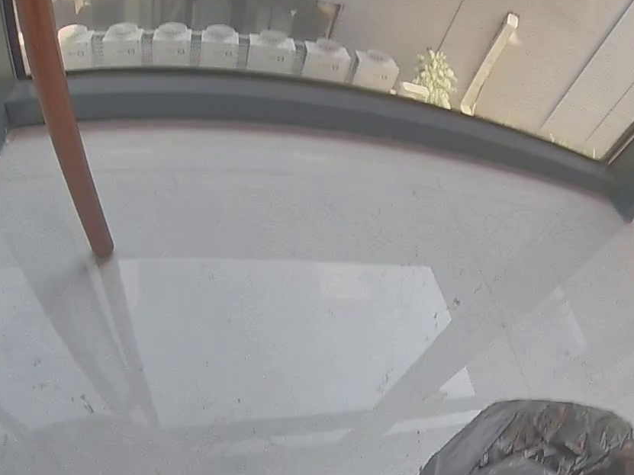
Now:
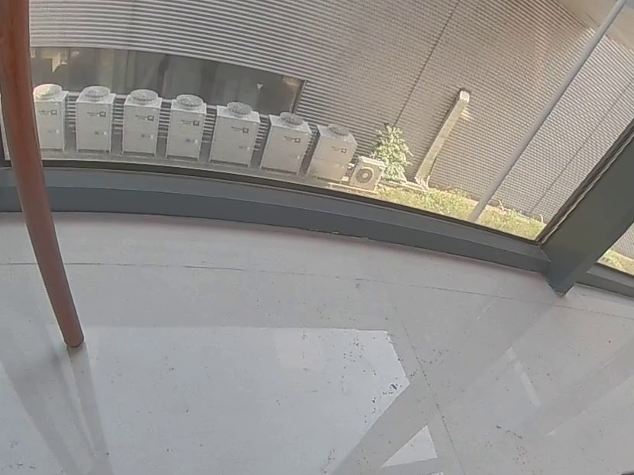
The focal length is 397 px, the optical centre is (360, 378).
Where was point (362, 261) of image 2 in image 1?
[418, 169]
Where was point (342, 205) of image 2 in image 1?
[394, 107]
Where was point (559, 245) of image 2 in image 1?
[625, 168]
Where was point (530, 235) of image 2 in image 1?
[595, 154]
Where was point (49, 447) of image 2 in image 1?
[75, 364]
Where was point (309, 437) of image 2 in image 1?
[365, 352]
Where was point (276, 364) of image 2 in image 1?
[327, 272]
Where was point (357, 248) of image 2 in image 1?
[412, 156]
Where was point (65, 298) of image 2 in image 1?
[89, 198]
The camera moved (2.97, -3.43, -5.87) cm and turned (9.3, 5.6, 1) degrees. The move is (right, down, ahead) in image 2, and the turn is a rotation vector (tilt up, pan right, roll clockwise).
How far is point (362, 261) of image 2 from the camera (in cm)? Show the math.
Same point in image 1: (418, 169)
Lens distortion: too large to triangulate
Estimated depth ~ 83.1 cm
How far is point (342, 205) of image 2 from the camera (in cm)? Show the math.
Same point in image 1: (394, 107)
Lens distortion: too large to triangulate
Estimated depth ~ 83.6 cm
